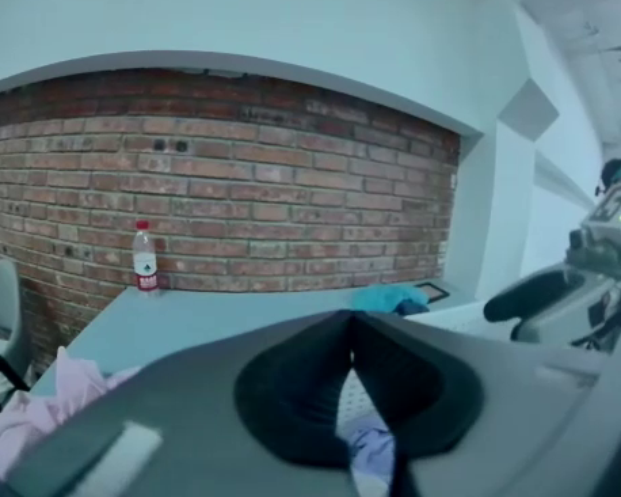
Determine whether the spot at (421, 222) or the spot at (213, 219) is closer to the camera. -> The spot at (213, 219)
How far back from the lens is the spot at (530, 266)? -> 106.1 cm
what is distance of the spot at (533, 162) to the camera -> 59.2 cm
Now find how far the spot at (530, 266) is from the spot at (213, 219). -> 204.0 cm
